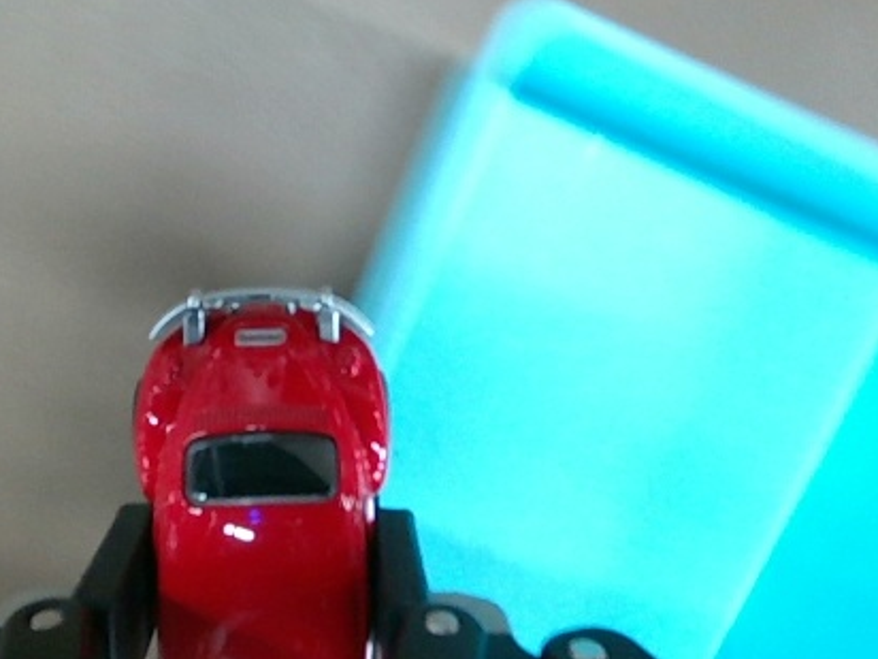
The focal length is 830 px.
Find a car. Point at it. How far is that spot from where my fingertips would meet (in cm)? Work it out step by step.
Where the fingertips would meet: pixel (270, 557), depth ≈ 16.4 cm
Car: pixel (256, 564), depth ≈ 12.7 cm
Forward = object depth - fingertip depth = 12.7 - 16.4 = -3.7 cm
Right of the fingertips ≈ 0.0 cm
Down from the fingertips ≈ -1.2 cm
Total distance = √(forward² + right² + down²) = √((-3.7)² + 0.0² + (-1.2)²) = 3.9 cm
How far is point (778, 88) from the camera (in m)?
0.334
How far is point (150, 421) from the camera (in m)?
0.148
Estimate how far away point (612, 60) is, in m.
0.249
